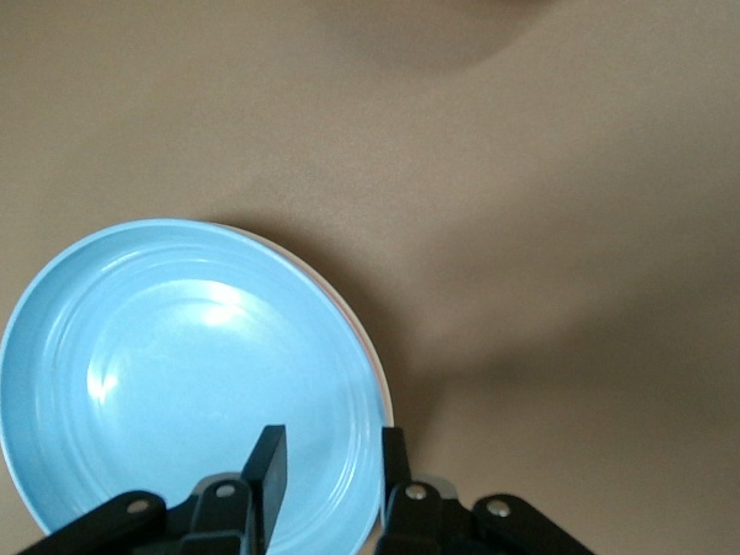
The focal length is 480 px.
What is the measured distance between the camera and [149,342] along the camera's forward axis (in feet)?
0.811

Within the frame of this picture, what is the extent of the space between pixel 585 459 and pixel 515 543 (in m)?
0.155

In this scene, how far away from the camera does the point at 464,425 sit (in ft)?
0.779

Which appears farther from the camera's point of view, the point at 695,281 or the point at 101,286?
the point at 101,286

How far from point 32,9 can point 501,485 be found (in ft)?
1.160

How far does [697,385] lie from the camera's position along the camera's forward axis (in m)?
0.215

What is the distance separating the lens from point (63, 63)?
257 millimetres

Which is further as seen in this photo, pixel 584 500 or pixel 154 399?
pixel 154 399

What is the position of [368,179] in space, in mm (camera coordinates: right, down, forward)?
(-1, -48, 233)

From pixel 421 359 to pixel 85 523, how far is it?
0.532 ft

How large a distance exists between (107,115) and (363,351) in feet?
0.622

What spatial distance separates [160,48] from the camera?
246 mm

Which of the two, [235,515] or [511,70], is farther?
[511,70]

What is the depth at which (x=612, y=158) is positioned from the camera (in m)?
0.212

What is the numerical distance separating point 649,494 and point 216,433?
216mm

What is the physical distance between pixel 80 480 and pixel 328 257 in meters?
0.180

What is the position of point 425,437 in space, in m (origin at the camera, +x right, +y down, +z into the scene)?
(0.028, 0.082, 0.242)

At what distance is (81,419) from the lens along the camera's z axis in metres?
0.253

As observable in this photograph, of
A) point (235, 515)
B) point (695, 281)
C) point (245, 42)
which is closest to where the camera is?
point (235, 515)

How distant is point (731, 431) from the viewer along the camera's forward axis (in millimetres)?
215

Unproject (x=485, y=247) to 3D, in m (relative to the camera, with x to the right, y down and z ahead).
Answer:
(0.055, -0.014, 0.227)

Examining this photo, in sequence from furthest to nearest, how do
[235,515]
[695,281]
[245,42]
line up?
[245,42], [695,281], [235,515]

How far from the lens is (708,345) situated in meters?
0.213
